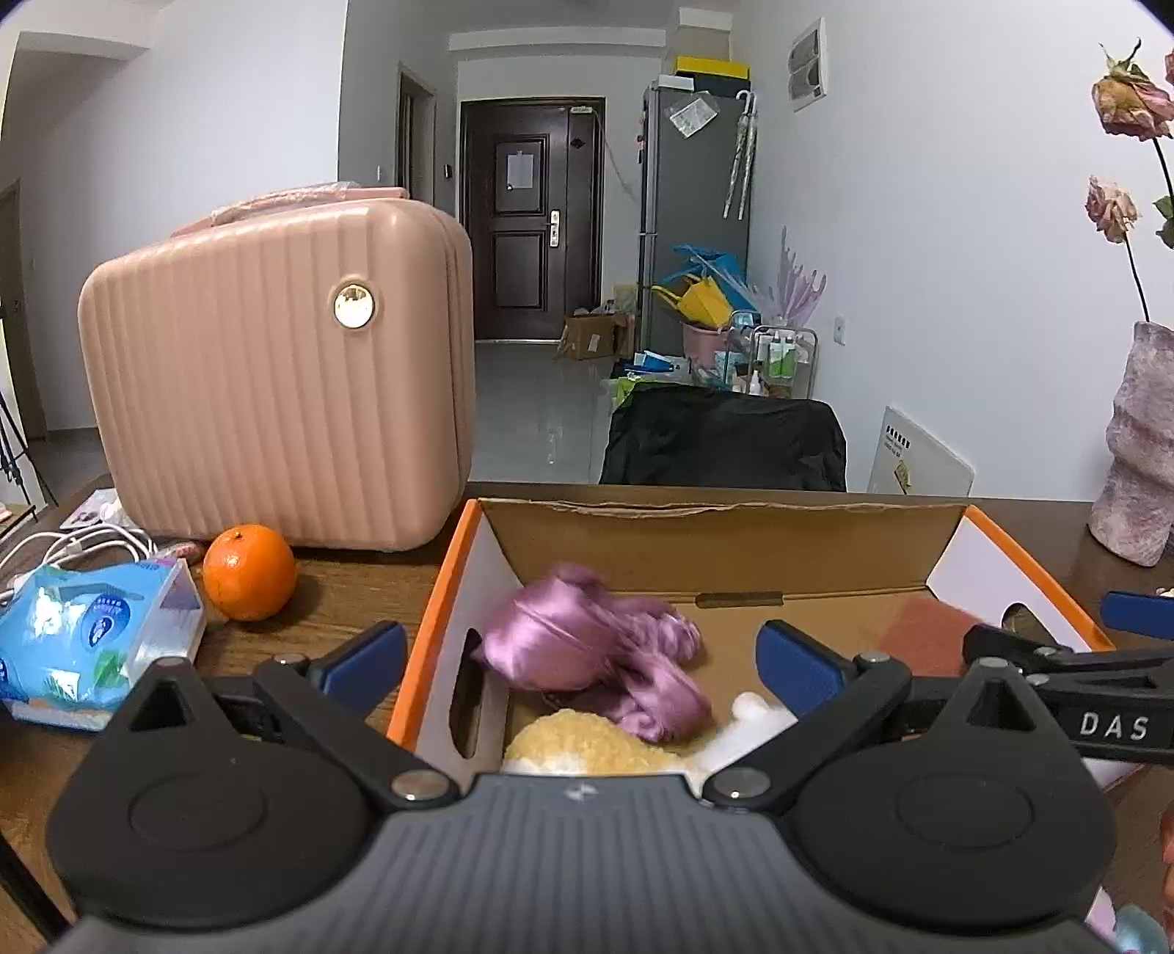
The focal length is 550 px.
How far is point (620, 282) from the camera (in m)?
4.295
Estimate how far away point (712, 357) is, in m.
2.360
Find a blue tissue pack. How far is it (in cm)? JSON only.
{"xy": [124, 610], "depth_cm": 20.3}
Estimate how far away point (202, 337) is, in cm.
27.5
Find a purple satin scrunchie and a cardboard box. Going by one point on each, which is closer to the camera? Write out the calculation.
Purple satin scrunchie: at (564, 637), depth ≈ 21.3 cm
Cardboard box: at (845, 568), depth ≈ 32.2 cm
Comparison: 21.3 < 32.2
Closer to the camera: purple satin scrunchie
